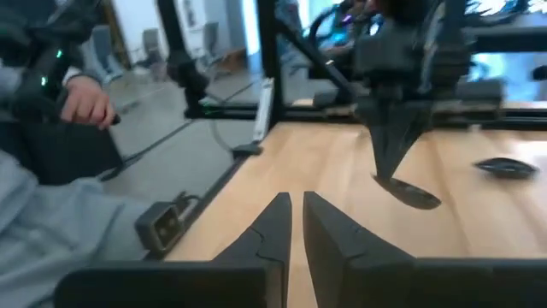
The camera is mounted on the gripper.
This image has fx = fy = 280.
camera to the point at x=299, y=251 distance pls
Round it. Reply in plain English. The point at x=299, y=251 lies at roughly 0.32m from the camera.
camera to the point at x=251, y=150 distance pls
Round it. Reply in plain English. The point at x=251, y=150 lies at roughly 0.55m from the camera.
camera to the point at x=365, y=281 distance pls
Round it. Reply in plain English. The point at x=365, y=281 lies at roughly 0.05m from the camera.
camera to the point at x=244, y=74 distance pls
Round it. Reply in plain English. The point at x=244, y=74 lies at roughly 4.67m from the camera.
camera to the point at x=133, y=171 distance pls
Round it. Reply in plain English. The point at x=133, y=171 lies at roughly 2.30m from the camera.
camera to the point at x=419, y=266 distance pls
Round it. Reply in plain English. The point at x=419, y=266 lies at roughly 0.04m from the camera.
